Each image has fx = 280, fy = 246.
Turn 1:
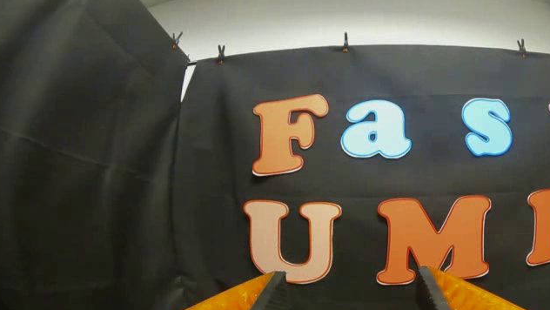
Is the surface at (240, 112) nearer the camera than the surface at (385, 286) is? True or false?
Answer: false
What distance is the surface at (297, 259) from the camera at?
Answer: around 28.4 in
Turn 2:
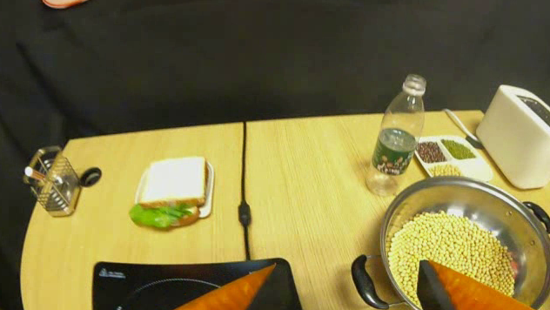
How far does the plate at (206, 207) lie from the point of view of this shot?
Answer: around 15.6 in
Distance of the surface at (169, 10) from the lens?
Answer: around 15.7 in
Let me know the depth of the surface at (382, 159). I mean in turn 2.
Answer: around 15.1 in
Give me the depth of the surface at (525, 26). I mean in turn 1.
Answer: around 53.7 in
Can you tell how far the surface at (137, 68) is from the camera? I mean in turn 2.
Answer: around 18.5 in
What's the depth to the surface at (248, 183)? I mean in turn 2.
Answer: around 17.8 in
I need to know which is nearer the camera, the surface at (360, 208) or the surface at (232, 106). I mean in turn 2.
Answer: the surface at (360, 208)
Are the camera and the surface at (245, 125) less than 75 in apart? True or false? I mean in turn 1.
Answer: true
